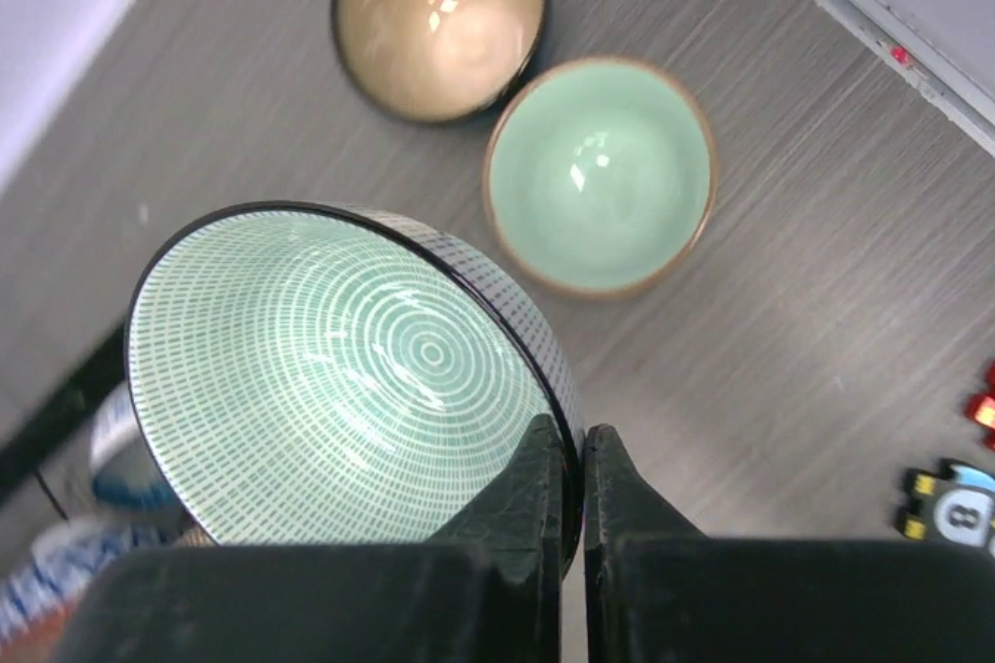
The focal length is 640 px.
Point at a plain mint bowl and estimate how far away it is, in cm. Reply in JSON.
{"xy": [600, 174], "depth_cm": 33.4}
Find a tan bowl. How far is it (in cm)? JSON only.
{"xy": [438, 52], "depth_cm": 38.5}
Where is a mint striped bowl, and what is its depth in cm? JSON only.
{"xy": [343, 374], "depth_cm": 17.3}
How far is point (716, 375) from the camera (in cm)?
37.4
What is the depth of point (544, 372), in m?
0.117
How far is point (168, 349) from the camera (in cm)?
14.8
